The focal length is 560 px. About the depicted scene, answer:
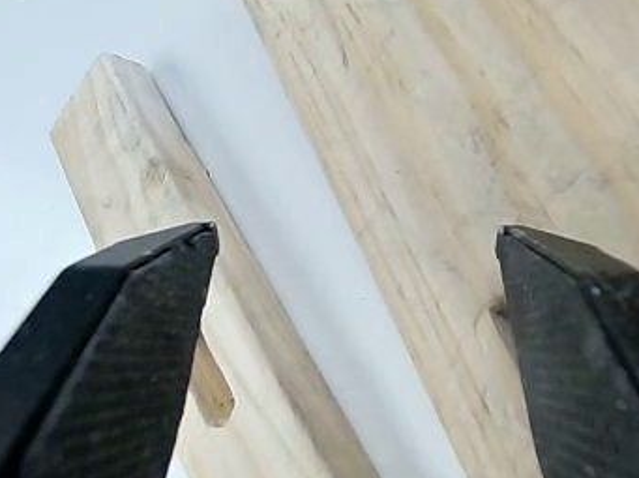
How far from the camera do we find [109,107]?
8.15 inches

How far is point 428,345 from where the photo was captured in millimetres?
118

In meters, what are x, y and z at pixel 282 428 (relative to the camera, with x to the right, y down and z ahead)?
(-0.010, 0.050, 0.154)

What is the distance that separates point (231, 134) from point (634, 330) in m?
0.146

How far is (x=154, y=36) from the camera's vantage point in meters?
0.213

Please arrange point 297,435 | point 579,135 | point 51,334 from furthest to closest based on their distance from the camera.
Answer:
point 297,435 → point 579,135 → point 51,334

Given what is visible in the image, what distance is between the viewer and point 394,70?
12.6cm

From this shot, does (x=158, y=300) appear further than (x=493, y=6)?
No

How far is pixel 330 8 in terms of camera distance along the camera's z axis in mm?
138

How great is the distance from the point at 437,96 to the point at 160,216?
4.07 inches

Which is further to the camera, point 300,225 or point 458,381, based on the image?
point 300,225

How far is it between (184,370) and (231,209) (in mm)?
93

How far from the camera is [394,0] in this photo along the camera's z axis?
128mm

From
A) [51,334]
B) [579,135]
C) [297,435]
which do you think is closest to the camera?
[51,334]

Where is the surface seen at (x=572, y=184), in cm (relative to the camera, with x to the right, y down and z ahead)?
(4.8, -1.0, 10.3)

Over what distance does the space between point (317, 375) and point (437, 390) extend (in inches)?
1.79

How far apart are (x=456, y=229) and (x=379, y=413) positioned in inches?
2.13

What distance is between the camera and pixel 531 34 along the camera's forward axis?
109 millimetres

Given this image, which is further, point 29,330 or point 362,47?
point 362,47

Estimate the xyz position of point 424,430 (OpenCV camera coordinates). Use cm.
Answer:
(2.5, 4.5, 13.5)

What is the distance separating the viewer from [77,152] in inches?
8.36

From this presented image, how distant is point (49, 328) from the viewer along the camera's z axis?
0.065 metres

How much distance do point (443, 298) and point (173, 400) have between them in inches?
2.21
